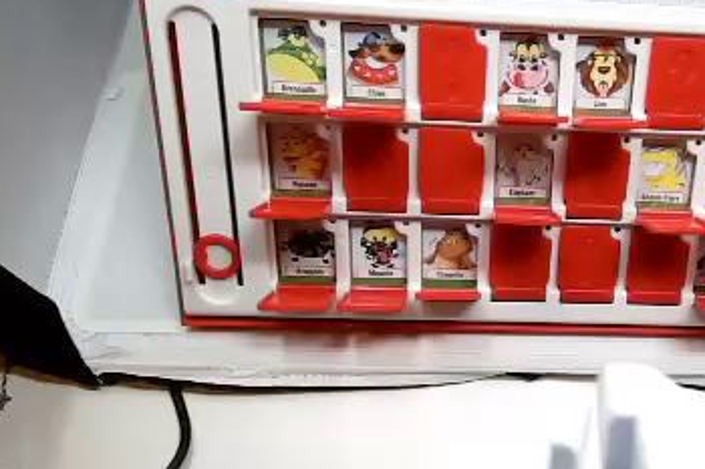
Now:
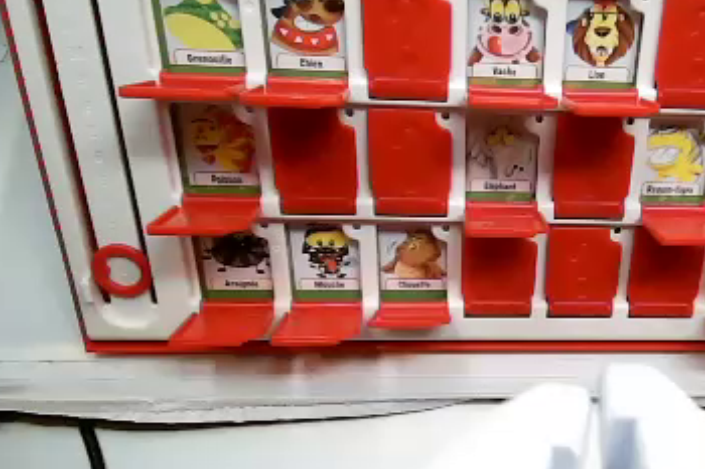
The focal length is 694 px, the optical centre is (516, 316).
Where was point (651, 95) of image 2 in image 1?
[643, 119]
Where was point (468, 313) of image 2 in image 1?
[494, 297]
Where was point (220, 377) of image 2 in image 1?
[288, 349]
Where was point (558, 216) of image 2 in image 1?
[569, 216]
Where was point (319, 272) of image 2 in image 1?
[373, 263]
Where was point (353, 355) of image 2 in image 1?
[398, 333]
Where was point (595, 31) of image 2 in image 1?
[598, 69]
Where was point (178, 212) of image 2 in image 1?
[266, 208]
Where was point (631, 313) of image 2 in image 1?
[629, 300]
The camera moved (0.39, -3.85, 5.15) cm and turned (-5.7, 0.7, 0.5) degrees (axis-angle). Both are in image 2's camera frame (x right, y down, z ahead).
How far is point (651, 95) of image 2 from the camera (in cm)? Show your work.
Same point in image 1: (643, 119)
Lens distortion: small
Without the rotation = (643, 119) rotated by (5.7, -0.7, -0.5) degrees = (636, 41)
Disparity in y = 41 − 95 = -54 px
Pixels from centre = 41 − 316 = -275 px
Depth = (focal length × move down − pixels from centre × move ahead) / disparity = (694 × (-3.85) − (-275) × 5.15) / (-54) = (-2671.9 − (-1416.25)) / (-54) = -1255.65 / (-54) = 23.3 cm
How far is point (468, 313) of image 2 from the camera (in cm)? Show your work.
Same point in image 1: (494, 297)
Lens distortion: small
Without the rotation = (494, 297) rotated by (5.7, -0.7, -0.5) degrees = (485, 228)
Disparity in y = 228 − 313 = -85 px
Pixels from centre = 228 − 316 = -88 px
Depth = (focal length × move down − pixels from centre × move ahead) / disparity = (694 × (-3.85) − (-88) × 5.15) / (-85) = (-2671.9 − (-453.2)) / (-85) = -2218.7 / (-85) = 26.1 cm
